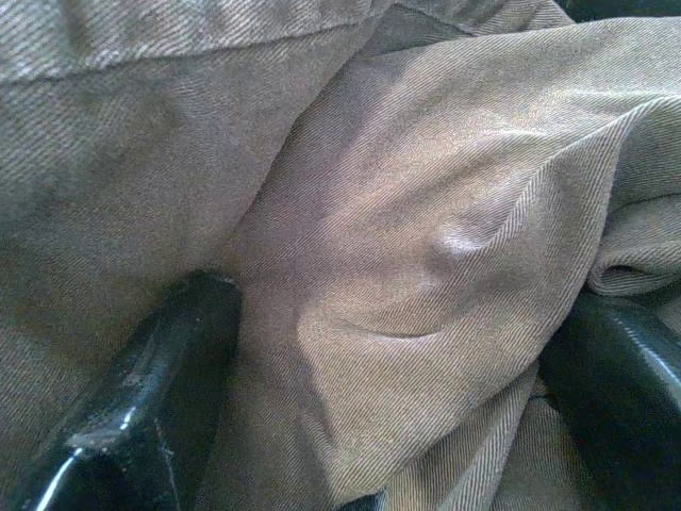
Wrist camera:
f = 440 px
how much behind pixel (205, 83) is pixel (628, 89)

2.4 cm.

Compute the depth of pixel (254, 221) in camera coordinates.

9.4 cm.

Which is farther away in this picture, pixel (127, 468) or pixel (543, 414)?

Pixel (543, 414).

What's the camera depth reading for pixel (387, 72)?

10.1 cm.

Quick one: depth of pixel (476, 398)?

7.5 cm.

